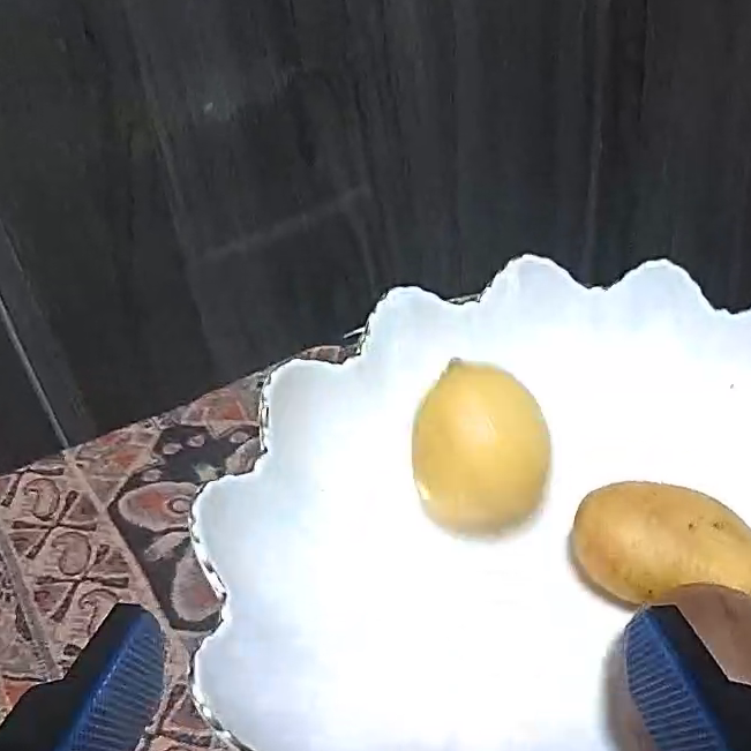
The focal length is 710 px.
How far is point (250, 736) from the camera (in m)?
0.172
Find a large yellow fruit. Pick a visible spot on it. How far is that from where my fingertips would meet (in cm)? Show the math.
Where the fingertips would meet: pixel (393, 607), depth ≈ 13.1 cm
Large yellow fruit: pixel (482, 440), depth ≈ 25.7 cm
Forward = object depth - fingertip depth = 25.7 - 13.1 = 12.6 cm
Right of the fingertips ≈ 3.2 cm
Down from the fingertips ≈ -2.8 cm
Straight-line distance = √(forward² + right² + down²) = √(12.6² + 3.2² + (-2.8)²) = 13.3 cm
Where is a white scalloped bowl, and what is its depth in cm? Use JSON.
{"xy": [412, 680], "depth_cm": 23.3}
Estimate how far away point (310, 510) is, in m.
0.252
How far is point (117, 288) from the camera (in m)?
0.378
